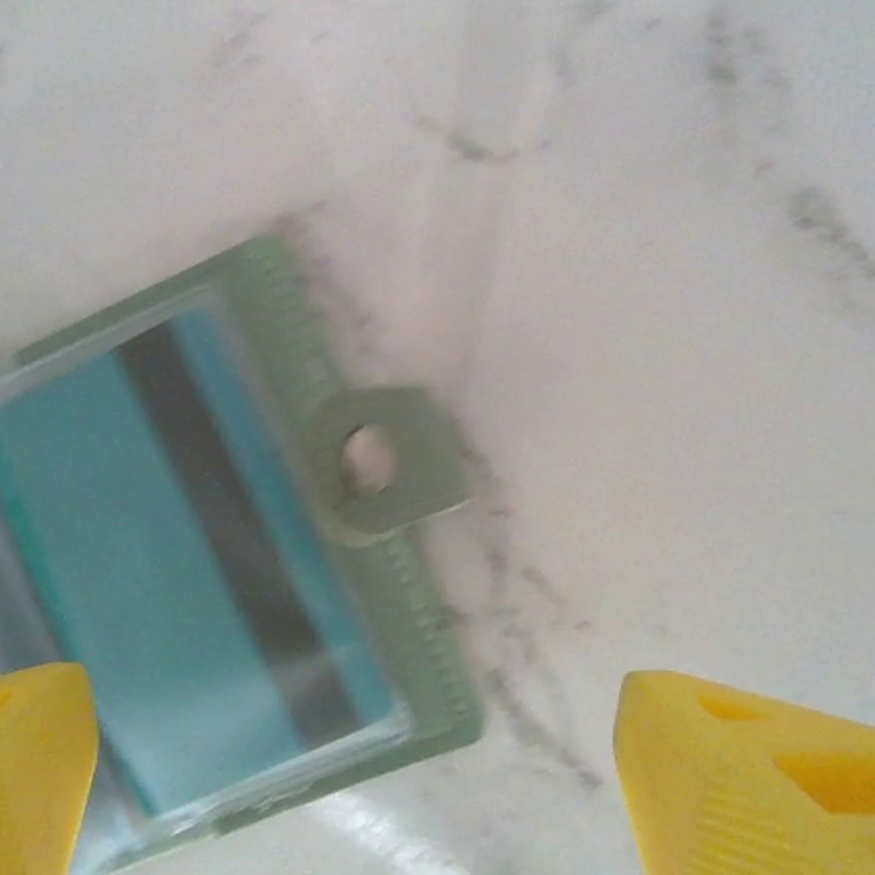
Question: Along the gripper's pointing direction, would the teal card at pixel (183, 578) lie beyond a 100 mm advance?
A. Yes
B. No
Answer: B.

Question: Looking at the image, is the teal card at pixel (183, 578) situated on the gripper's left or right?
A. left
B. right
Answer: A.

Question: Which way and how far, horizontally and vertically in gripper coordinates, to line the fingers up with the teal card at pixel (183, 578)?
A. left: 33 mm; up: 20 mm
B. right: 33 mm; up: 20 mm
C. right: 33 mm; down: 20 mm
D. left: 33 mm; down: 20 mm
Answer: D.

